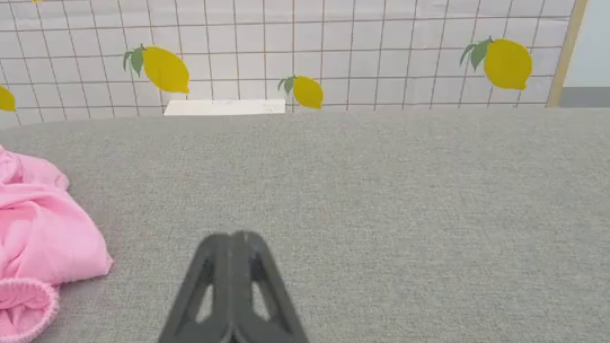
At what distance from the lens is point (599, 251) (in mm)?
332

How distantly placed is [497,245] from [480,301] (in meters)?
0.049

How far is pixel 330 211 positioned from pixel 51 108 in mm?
837

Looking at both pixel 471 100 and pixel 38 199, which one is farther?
pixel 471 100

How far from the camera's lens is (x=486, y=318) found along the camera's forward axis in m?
0.285

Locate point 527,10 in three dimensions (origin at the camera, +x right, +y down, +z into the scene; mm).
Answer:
(349, -256, 962)

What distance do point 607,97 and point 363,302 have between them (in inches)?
45.58

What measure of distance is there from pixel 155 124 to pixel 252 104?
1.752 ft

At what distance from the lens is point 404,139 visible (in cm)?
45.3

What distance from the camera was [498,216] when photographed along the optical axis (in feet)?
1.176

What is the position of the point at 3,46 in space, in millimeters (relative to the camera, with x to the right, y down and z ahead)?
(-548, -233, 946)

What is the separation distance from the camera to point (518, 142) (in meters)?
0.446

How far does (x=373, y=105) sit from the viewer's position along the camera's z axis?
1.041 m

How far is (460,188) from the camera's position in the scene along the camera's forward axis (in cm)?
38.2

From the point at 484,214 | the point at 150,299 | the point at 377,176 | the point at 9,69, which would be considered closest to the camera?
the point at 150,299

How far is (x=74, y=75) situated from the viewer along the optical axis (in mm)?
983

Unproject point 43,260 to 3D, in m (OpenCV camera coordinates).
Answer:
(-0.139, 0.047, 0.273)

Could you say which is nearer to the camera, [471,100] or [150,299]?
[150,299]

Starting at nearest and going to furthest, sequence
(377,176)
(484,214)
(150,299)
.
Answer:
1. (150,299)
2. (484,214)
3. (377,176)

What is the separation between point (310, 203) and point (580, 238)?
0.156 metres

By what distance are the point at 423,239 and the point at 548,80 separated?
0.795 meters

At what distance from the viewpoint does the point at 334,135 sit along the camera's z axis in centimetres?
45.7

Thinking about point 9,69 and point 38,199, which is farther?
point 9,69
